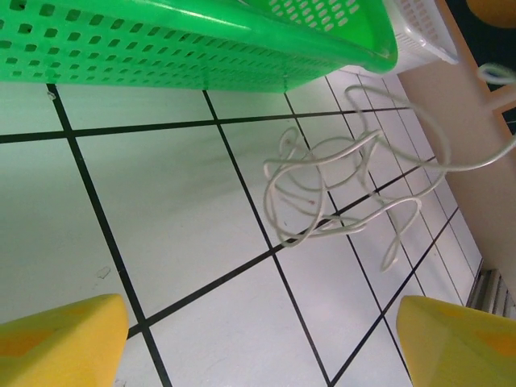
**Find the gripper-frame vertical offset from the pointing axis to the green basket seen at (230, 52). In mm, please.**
up 65 mm

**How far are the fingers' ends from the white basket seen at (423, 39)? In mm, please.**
~317 mm

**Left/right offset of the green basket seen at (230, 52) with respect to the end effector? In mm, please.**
left 16 mm

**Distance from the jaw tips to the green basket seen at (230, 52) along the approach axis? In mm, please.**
~109 mm

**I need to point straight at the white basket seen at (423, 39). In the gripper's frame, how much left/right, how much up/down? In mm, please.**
right 156 mm, up 71 mm

